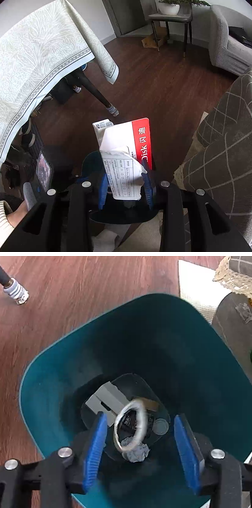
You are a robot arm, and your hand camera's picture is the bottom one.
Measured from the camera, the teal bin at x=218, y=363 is 22 cm away.
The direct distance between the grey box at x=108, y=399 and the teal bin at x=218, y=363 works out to 25 cm.
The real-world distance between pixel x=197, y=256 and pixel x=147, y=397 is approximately 62 cm.
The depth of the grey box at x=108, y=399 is 40 cm.
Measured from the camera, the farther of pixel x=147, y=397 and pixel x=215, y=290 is pixel x=215, y=290.
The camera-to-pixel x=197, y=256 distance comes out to 60 cm.
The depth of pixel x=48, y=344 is 46 cm.
